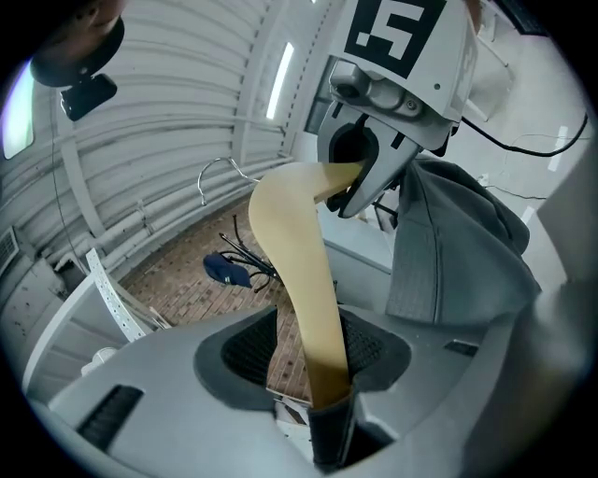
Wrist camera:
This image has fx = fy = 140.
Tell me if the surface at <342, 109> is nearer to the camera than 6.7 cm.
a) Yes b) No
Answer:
b)
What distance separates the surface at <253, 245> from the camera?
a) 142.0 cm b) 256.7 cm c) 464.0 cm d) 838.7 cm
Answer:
a)
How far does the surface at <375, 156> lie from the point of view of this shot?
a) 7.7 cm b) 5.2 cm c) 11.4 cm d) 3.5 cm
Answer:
c)
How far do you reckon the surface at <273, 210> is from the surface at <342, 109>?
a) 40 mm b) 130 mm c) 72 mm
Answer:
b)
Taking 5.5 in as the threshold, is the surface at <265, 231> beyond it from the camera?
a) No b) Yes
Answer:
a)
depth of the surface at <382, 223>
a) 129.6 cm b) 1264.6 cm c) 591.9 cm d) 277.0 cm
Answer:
d)
